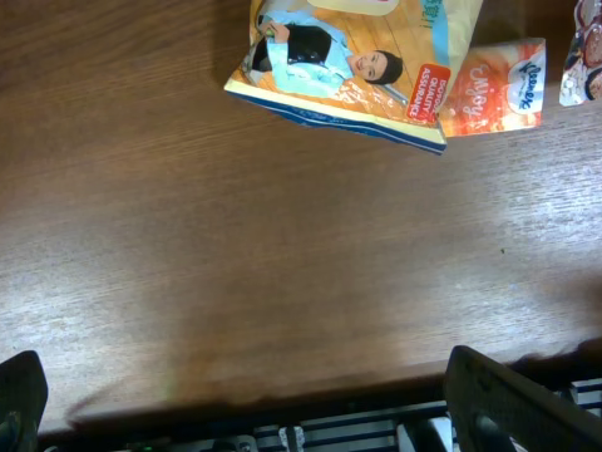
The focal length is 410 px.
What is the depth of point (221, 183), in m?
0.303
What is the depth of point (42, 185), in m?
0.309
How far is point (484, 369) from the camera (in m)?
0.081
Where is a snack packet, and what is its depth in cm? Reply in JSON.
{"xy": [351, 64], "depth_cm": 21.7}
